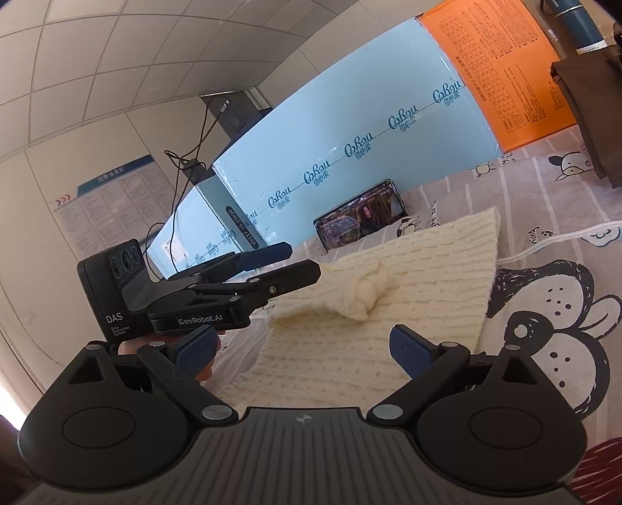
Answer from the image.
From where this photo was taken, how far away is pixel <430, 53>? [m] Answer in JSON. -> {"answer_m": 0.333}
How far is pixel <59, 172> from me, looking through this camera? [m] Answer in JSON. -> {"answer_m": 1.761}
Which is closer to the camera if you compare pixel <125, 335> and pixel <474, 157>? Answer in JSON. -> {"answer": "pixel <125, 335>"}
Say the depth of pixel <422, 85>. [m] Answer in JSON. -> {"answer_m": 0.362}
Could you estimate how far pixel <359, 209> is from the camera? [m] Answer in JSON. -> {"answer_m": 0.465}
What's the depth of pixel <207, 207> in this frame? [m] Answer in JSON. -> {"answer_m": 0.613}
